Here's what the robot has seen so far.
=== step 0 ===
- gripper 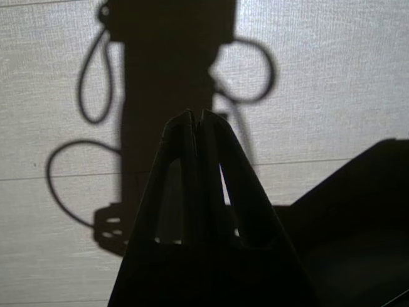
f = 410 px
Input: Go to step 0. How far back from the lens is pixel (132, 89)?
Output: It's about 43.9 centimeters away.
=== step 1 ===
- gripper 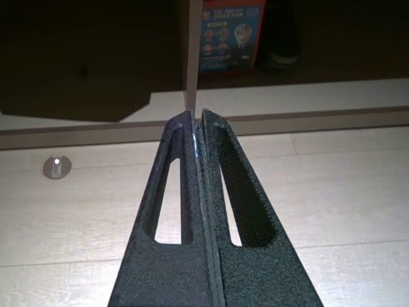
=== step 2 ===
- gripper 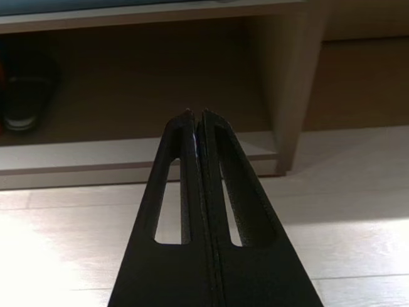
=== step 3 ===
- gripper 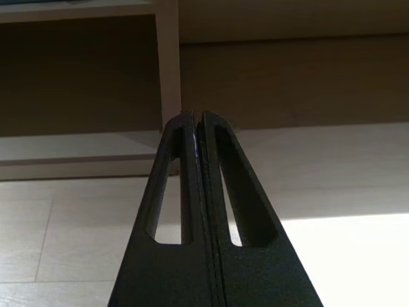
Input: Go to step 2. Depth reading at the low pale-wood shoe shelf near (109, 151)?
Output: It's 92.2 centimeters away.
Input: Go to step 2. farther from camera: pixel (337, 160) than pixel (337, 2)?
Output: no
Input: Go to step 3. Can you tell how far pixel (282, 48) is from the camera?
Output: That's 128.6 centimeters.
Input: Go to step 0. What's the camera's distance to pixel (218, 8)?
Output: 41.0 centimeters, roughly.
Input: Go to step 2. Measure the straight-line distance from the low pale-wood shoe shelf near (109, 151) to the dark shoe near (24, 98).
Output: The distance is about 25.0 centimeters.
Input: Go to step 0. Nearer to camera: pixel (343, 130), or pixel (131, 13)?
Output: Looks like pixel (131, 13).
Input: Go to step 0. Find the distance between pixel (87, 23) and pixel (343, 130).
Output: Straight line: 30.4 centimeters.
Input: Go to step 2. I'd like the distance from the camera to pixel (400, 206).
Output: Close to 92.3 centimeters.
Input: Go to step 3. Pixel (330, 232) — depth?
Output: Somewhere near 86.9 centimeters.
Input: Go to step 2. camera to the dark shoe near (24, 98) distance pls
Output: Roughly 94.3 centimeters.
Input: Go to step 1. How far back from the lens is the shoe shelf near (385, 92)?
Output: It's about 89.1 centimeters away.
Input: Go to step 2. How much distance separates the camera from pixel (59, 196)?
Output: Close to 92.6 centimeters.
